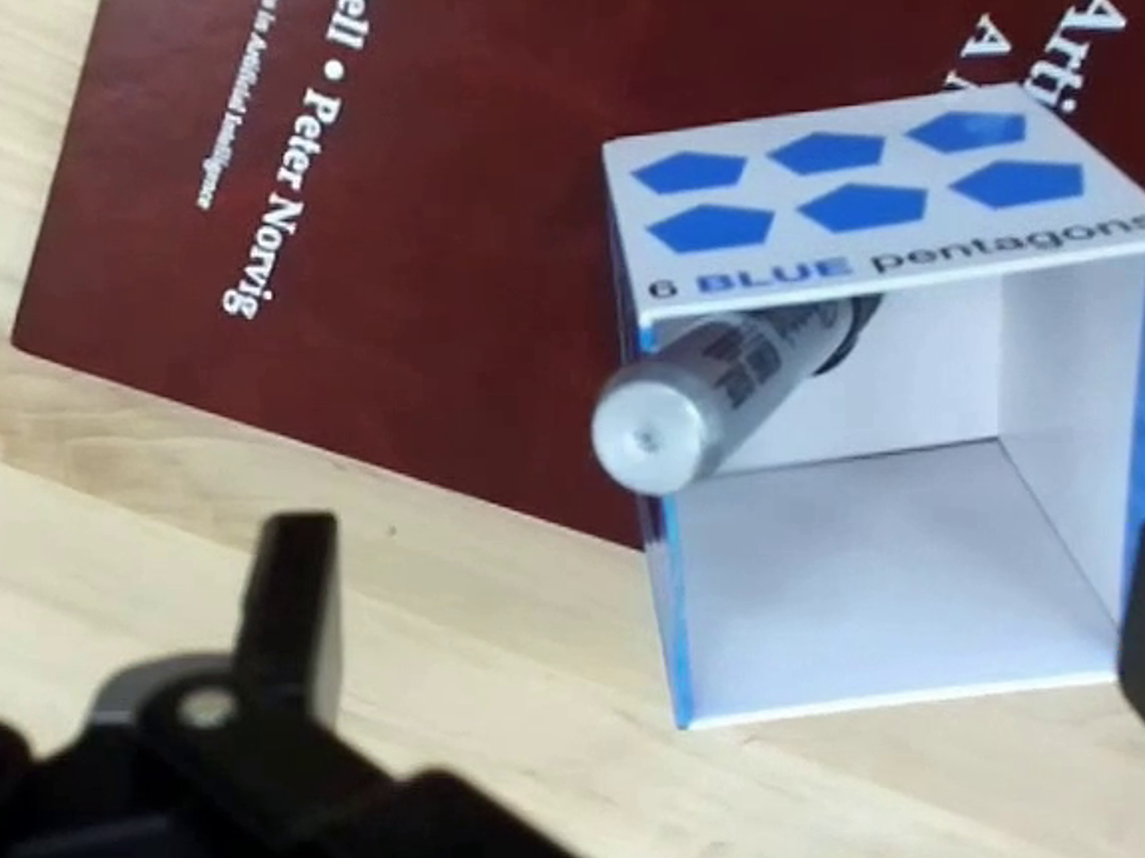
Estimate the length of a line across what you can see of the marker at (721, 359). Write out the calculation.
True size ≈ 1.9 cm
Edge pixels: (692, 326), (769, 415)
Apparent size = sqrt((769 - 692)^2 + (415 - 326)^2) = 118 px
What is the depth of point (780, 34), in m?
0.31
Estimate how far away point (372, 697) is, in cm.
44.1
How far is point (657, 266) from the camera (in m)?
0.26
